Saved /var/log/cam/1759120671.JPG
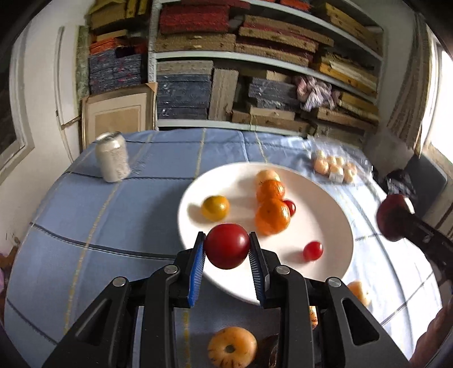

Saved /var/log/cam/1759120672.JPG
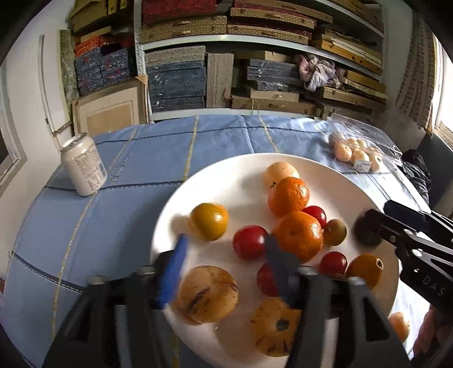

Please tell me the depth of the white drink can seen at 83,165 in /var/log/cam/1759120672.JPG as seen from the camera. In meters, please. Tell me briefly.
Depth: 0.187 metres.
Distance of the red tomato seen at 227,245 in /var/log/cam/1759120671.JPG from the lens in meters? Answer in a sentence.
That's 0.104 metres.
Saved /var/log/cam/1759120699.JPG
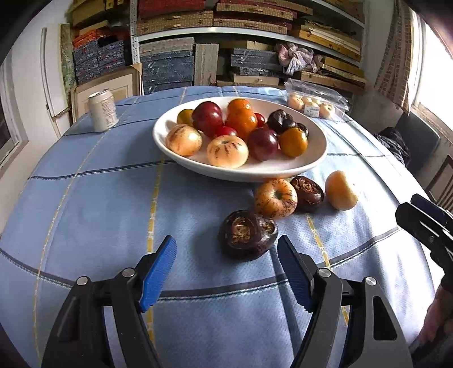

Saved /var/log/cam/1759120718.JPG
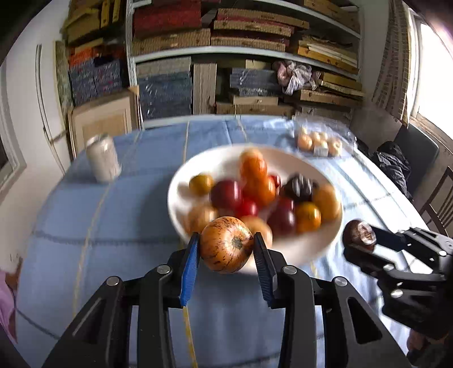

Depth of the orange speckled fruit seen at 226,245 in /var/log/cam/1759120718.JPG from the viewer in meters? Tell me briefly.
Estimated at 0.106 metres.
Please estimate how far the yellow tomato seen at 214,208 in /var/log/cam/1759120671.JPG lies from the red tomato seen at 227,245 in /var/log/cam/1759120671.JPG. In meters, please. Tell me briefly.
About 0.122 metres, straight-line.
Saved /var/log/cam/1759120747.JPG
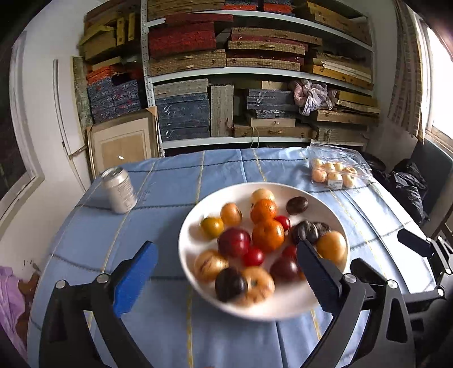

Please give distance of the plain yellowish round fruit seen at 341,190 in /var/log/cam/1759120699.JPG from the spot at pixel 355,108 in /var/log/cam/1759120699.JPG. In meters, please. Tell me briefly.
Straight line: 1.752 metres.
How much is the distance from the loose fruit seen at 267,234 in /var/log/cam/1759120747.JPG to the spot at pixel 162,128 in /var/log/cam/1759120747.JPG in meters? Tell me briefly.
Around 1.228 metres, point to point.
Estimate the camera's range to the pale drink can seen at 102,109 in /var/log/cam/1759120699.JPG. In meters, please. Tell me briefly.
Around 0.262 metres.
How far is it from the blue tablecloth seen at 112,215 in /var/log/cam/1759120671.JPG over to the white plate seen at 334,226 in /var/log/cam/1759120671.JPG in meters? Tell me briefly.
Somewhere around 0.356 metres.
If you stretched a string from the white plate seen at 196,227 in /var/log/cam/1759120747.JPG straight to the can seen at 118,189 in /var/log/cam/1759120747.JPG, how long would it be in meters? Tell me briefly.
Just about 0.181 metres.
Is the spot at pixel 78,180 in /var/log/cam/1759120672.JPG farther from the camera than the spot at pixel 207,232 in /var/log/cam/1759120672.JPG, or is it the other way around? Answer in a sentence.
It would be the spot at pixel 78,180 in /var/log/cam/1759120672.JPG.
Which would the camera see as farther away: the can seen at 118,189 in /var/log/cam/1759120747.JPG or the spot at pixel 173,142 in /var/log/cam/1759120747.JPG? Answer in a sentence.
The spot at pixel 173,142 in /var/log/cam/1759120747.JPG is further away.
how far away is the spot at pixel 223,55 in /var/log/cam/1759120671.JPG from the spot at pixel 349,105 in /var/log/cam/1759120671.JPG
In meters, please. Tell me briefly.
~1.002 metres
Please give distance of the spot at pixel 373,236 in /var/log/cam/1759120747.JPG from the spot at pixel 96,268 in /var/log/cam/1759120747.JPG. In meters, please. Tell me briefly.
Roughly 0.521 metres in a straight line.
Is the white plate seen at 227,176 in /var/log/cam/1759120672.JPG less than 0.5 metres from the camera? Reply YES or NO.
YES
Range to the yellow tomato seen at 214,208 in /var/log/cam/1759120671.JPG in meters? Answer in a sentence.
It's about 0.224 metres away.
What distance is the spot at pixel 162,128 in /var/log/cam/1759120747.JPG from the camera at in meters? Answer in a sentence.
That's 1.183 metres.
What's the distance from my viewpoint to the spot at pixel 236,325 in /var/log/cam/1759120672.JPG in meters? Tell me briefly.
0.108 metres, roughly.
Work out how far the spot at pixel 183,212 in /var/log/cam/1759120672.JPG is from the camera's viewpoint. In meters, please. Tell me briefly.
About 0.170 metres.
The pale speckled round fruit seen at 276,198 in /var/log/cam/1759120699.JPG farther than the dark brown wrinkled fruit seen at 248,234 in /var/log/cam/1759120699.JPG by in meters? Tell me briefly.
By about 0.020 metres.
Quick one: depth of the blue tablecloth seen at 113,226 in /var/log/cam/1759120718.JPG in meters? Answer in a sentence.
The camera is 0.223 metres from the blue tablecloth seen at 113,226 in /var/log/cam/1759120718.JPG.
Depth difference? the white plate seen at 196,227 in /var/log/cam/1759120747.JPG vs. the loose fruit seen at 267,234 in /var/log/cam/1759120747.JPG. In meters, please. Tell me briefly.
Roughly 0.046 metres.
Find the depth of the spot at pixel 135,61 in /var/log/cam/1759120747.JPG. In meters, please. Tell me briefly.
Around 1.120 metres.
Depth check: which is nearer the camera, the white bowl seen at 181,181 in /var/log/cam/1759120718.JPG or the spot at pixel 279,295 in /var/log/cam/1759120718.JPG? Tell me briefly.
Going with the spot at pixel 279,295 in /var/log/cam/1759120718.JPG.
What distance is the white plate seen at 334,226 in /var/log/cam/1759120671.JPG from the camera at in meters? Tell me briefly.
Depth: 0.239 metres.
